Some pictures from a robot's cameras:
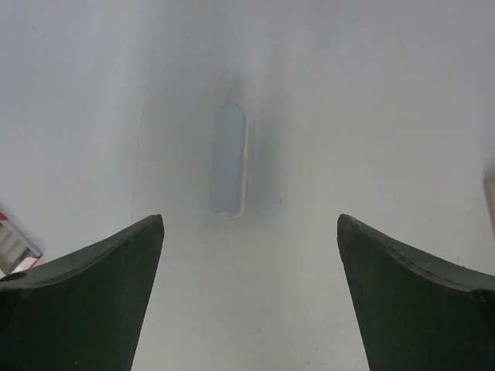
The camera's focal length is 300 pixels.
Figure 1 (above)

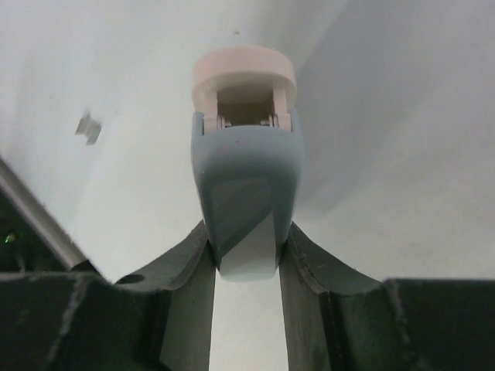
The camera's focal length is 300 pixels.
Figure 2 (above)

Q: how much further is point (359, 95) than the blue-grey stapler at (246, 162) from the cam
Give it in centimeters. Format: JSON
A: {"value_cm": 7.3}
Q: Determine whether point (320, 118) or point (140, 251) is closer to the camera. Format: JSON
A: {"value": "point (320, 118)"}
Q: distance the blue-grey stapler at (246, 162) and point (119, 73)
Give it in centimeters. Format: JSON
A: {"value_cm": 17.4}
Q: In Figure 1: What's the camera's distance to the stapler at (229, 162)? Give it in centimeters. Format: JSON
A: {"value_cm": 31.4}
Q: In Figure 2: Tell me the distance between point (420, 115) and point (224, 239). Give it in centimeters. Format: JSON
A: {"value_cm": 10.8}
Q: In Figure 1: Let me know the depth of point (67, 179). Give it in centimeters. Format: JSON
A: {"value_cm": 33.5}
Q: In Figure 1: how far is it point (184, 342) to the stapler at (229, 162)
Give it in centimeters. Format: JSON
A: {"value_cm": 19.1}
